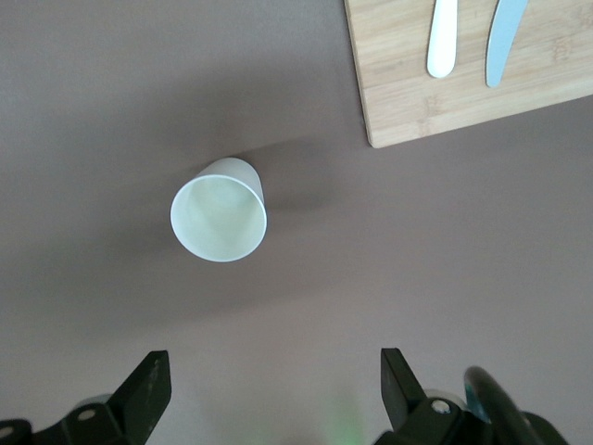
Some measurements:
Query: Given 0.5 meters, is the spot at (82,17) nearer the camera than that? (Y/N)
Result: Y
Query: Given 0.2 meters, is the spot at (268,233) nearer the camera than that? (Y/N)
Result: N
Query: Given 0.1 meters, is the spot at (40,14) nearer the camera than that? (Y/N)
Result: N
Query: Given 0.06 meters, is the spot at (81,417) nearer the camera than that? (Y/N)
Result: N
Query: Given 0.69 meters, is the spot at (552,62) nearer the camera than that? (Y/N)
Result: Y
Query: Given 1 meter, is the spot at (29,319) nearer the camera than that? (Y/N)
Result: Y
